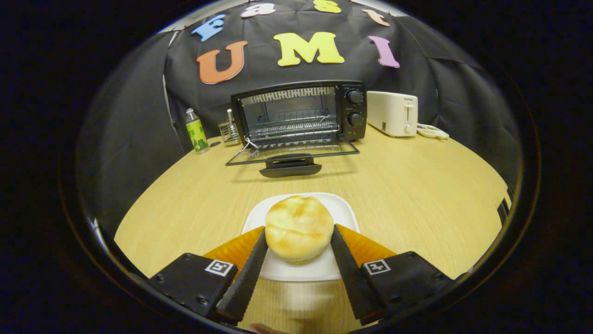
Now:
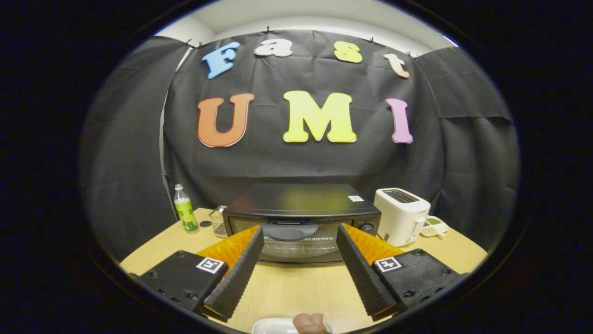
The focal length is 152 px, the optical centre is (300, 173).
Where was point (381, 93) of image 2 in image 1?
[363, 33]
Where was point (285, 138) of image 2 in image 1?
[280, 63]
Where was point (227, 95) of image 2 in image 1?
[223, 46]
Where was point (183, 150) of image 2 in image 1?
[187, 95]
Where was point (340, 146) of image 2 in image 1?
[330, 66]
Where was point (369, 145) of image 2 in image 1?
[357, 65]
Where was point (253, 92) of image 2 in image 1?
[245, 39]
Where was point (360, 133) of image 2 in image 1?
[347, 57]
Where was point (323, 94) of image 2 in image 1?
[308, 33]
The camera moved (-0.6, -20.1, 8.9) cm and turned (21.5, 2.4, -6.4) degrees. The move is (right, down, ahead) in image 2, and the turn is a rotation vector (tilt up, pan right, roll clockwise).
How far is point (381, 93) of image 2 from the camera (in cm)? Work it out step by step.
Match in image 1: (363, 33)
Lens distortion: too large to triangulate
Estimated depth ≈ 67.0 cm
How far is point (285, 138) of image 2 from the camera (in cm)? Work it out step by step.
Match in image 1: (280, 63)
Lens distortion: too large to triangulate
Estimated depth ≈ 66.4 cm
